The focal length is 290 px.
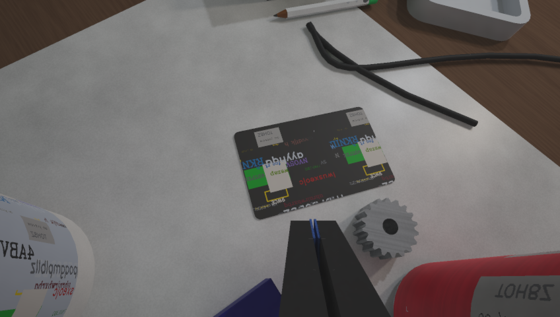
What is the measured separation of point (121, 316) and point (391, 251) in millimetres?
129

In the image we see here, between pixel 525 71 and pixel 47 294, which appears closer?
pixel 47 294

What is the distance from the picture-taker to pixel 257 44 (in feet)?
0.658

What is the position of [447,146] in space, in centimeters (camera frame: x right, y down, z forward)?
(10.8, -0.8, 18.5)

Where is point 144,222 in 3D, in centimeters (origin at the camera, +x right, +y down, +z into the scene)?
(-6.9, 3.3, 14.7)

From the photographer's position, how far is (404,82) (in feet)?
0.662

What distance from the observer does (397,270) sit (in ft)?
0.496

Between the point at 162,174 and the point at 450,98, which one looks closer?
the point at 162,174

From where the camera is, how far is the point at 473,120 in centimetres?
19.0

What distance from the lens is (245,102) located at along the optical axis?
0.595 ft

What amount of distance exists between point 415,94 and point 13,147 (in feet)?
0.802

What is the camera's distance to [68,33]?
0.189 meters

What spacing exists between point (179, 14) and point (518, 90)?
0.831 ft

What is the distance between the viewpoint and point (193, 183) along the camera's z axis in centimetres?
15.7

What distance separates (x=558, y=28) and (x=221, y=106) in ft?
0.966

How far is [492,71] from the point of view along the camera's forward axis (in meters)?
0.218

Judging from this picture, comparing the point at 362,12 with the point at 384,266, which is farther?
the point at 362,12
